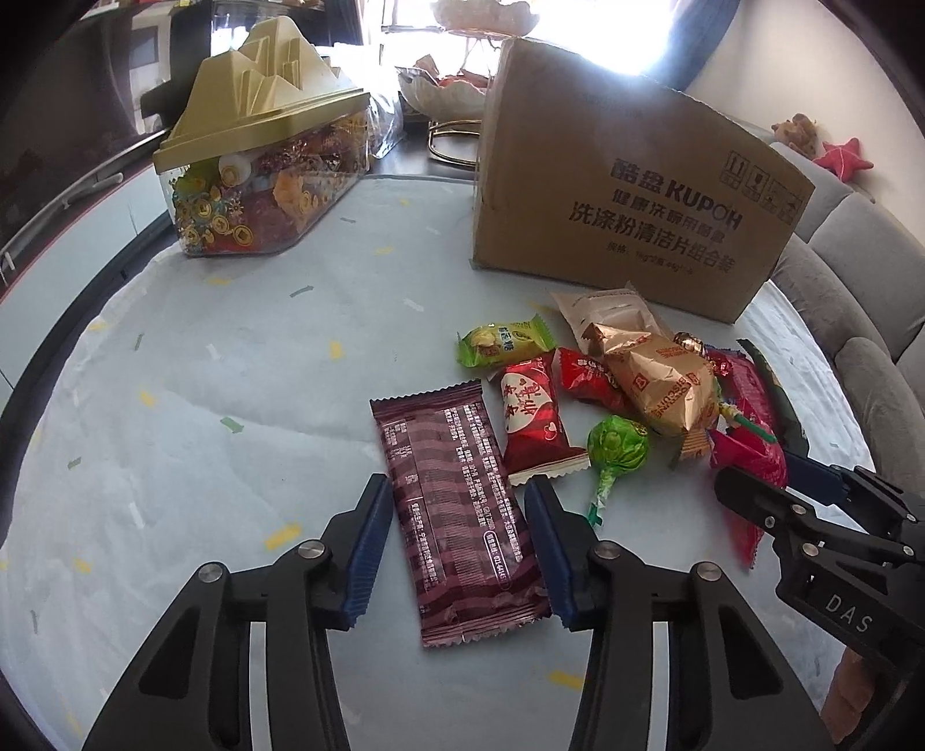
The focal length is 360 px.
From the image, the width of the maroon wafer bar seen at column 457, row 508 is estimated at 1.6 inches.
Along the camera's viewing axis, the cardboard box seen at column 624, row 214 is 6.9 inches out.
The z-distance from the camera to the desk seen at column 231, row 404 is 5.5 inches.
